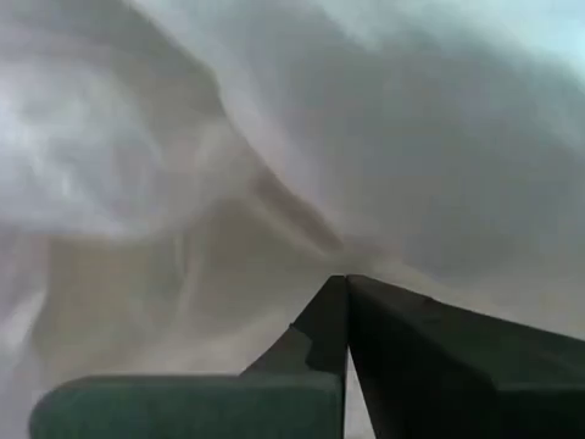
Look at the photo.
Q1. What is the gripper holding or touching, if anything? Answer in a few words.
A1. Unclear; possibly touching pale crumpled material

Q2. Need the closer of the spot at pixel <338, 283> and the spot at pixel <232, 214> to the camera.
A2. the spot at pixel <338, 283>

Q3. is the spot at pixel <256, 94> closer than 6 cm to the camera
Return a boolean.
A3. false

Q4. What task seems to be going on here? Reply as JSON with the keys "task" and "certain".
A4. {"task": "possibly handling or reaching into pale, crumpled, sheet-like material", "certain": false}

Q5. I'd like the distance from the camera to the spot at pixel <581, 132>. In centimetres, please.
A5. 16.3 cm

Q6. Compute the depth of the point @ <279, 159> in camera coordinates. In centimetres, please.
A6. 15.4 cm

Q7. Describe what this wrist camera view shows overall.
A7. The view is a blurry close-up filled mostly with pale, whitish, crumpled material that looks like thin plastic or fabric. Dark gripper parts, one of them a rounded dark green piece, show along the bottom edge.

